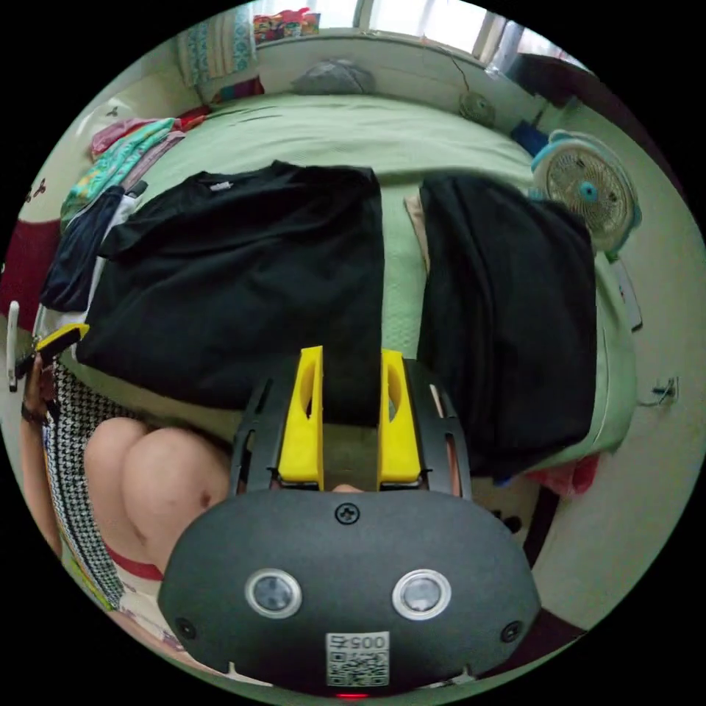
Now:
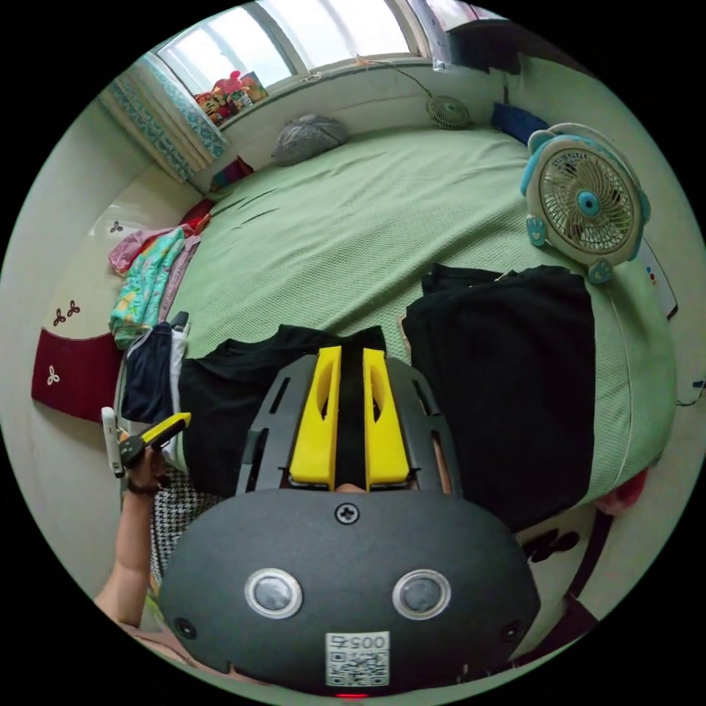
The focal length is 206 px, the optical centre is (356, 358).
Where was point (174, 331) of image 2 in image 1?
[126, 196]
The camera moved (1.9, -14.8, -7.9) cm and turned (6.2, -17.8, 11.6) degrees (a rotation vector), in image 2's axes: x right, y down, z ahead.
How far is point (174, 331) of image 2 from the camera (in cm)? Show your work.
Same point in image 1: (126, 196)
Lens distortion: too large to triangulate
Depth ≈ 43.4 cm
